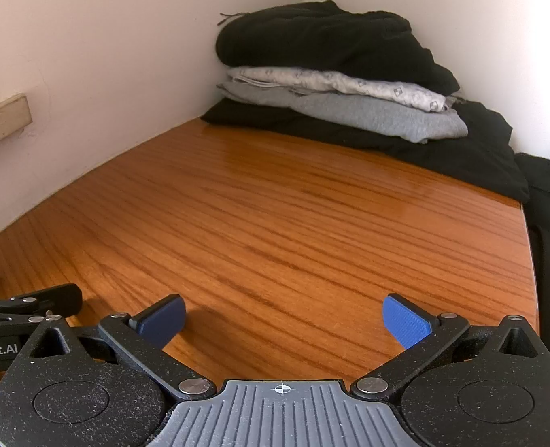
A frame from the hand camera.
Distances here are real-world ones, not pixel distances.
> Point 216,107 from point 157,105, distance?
It's about 8.0 cm.
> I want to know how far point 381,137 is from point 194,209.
Just about 19.8 cm.
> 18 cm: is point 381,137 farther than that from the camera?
Yes
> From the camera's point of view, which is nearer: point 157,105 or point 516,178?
Point 516,178, I think.
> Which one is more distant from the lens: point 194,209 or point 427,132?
Probably point 427,132.
